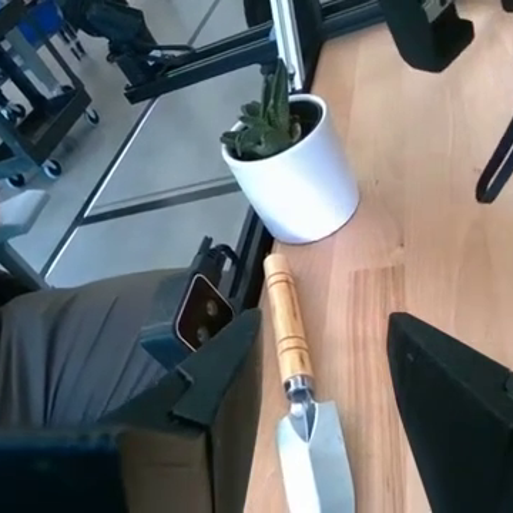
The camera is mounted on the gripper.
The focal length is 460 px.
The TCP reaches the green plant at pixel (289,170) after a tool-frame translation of 0.9 cm to the left, 0.4 cm up and 18.7 cm forward.
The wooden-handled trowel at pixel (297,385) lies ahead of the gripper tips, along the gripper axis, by 10.0 cm.
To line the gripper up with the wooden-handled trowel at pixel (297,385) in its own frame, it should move 0.6 cm to the left and 8.9 cm down.
